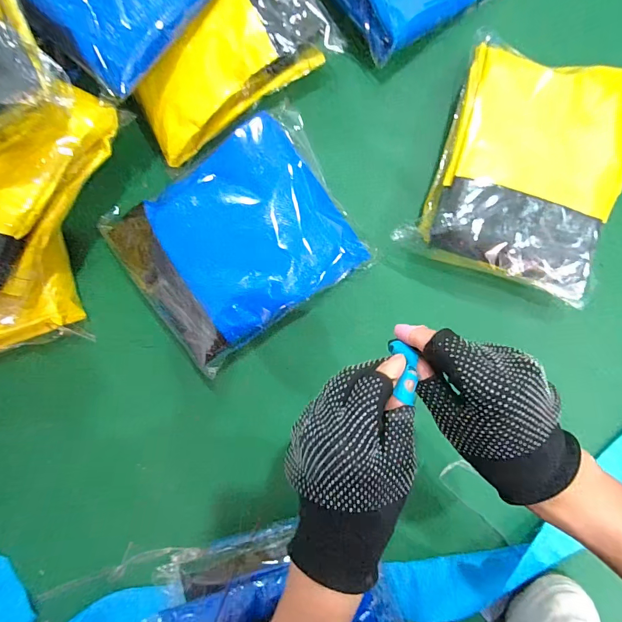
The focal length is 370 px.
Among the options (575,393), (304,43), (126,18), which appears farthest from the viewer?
(575,393)

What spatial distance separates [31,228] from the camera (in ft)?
1.336

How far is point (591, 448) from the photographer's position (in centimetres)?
47.5

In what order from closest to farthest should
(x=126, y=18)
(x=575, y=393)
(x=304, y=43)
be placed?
(x=126, y=18) → (x=304, y=43) → (x=575, y=393)

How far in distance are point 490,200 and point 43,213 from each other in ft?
1.612

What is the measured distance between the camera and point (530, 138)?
0.392 metres

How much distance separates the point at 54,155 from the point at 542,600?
2.482 feet

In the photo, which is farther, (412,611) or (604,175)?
(412,611)

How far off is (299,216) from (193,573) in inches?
16.18

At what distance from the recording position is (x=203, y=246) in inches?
16.66

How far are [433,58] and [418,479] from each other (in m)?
0.559

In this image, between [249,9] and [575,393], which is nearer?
[249,9]

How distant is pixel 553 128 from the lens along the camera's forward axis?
0.389 meters

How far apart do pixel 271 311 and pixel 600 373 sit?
0.430 m

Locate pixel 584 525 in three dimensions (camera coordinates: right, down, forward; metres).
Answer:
(0.160, 0.125, 0.216)

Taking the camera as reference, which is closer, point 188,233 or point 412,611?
point 188,233

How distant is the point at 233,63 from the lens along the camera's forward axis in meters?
0.419

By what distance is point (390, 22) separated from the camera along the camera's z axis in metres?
0.429

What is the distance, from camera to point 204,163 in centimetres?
45.4

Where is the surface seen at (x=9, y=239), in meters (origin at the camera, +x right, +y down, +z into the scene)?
(-0.323, -0.077, 0.395)

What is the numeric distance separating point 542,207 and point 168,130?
0.437 meters

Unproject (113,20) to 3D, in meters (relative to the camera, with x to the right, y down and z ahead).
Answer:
(-0.199, -0.293, 0.373)

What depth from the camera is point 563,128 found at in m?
0.389
